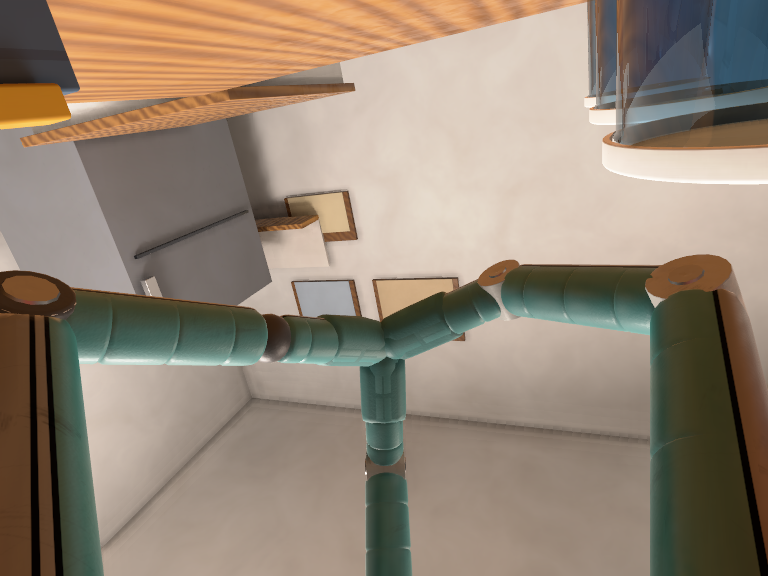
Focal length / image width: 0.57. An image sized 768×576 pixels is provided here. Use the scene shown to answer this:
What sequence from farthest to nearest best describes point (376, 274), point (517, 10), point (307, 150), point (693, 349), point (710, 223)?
point (376, 274)
point (307, 150)
point (710, 223)
point (517, 10)
point (693, 349)

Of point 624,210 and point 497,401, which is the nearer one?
point 624,210

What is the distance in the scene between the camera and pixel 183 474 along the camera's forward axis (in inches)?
118.99

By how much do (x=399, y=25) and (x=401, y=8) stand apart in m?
0.12

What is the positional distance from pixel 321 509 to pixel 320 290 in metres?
1.33

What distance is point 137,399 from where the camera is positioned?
2782 millimetres

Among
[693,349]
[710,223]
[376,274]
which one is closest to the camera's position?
[693,349]

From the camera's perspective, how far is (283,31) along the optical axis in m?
0.54

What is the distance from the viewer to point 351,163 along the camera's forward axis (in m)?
2.58

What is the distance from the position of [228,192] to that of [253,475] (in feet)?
5.91

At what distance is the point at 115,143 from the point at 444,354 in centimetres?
208.5

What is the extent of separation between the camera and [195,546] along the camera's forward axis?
8.081 feet

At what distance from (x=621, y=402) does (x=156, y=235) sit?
8.509 ft

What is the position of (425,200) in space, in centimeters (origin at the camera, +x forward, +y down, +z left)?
(251.4, -49.1, -23.3)

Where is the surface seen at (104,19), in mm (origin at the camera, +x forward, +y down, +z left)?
(372, -223, 232)

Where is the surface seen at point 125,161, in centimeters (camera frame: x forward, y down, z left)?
(180.7, -51.1, 104.4)

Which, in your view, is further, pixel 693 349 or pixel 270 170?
pixel 270 170

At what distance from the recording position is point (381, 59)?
229.5 centimetres

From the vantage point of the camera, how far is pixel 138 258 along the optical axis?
1833 millimetres

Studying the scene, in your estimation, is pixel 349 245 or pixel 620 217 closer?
pixel 620 217

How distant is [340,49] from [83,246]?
5.235ft

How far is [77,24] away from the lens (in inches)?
14.63

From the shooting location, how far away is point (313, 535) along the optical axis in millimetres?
2398
